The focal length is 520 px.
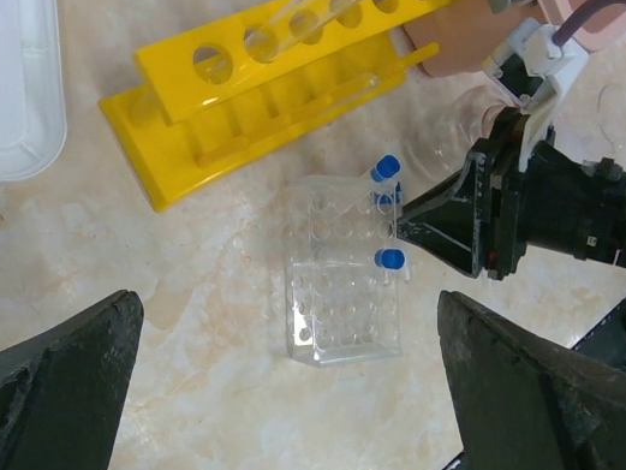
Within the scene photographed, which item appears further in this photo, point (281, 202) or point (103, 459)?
point (281, 202)

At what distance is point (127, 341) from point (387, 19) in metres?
0.265

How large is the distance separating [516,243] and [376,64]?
0.594 ft

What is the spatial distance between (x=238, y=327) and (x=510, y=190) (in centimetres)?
19.8

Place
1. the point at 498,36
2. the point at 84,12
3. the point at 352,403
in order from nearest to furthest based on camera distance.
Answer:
the point at 84,12
the point at 498,36
the point at 352,403

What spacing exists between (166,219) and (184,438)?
0.476 ft

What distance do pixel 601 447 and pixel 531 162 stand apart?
278mm

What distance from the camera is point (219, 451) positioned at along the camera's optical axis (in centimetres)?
35.0

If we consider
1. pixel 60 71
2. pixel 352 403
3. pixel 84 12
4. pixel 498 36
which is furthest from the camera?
pixel 352 403

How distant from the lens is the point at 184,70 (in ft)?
0.837

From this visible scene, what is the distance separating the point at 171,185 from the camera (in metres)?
0.326

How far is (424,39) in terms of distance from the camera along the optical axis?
440mm

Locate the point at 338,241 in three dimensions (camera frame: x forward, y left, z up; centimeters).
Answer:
(40.5, -1.9, -0.5)

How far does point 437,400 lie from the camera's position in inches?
17.78

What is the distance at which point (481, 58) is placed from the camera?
405 millimetres

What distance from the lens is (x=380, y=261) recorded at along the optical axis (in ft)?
1.050

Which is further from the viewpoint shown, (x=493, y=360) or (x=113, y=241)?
(x=113, y=241)

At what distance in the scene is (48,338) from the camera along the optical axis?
10.3 centimetres

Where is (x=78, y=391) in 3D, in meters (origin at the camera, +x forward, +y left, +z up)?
(0.103, 0.048, -0.032)

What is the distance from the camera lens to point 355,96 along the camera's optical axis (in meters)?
0.398

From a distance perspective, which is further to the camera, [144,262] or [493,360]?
[144,262]

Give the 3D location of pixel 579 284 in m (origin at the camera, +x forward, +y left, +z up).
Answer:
(0.560, -0.281, -0.052)

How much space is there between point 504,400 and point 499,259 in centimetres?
25.5
